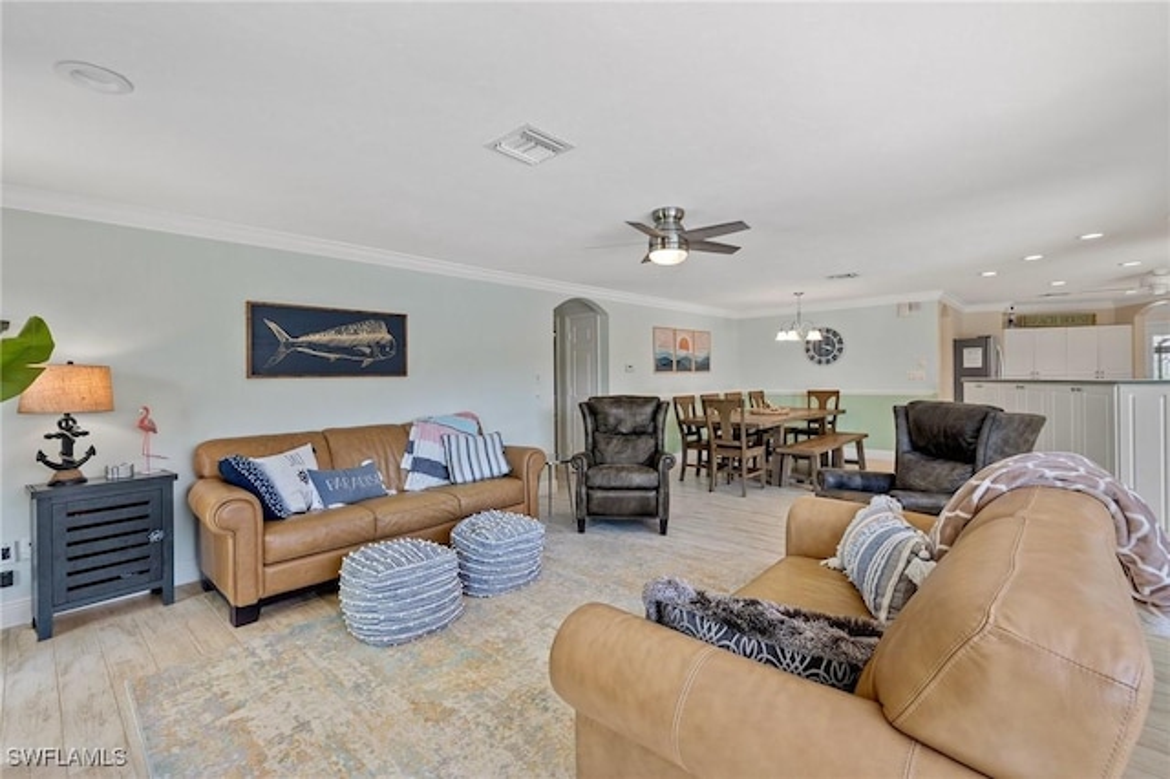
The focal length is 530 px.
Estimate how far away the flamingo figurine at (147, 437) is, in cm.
313.9
